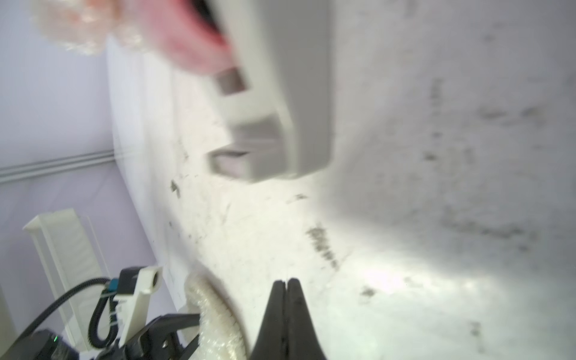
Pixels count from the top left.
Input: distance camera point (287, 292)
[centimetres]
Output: 8.4 centimetres
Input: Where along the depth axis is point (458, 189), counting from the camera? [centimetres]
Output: 6.8 centimetres
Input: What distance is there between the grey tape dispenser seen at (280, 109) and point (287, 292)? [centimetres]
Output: 7.0 centimetres
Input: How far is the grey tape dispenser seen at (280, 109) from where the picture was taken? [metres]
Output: 0.078 metres
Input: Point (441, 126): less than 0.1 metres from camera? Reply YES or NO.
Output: YES
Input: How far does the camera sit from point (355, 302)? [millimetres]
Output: 114 millimetres
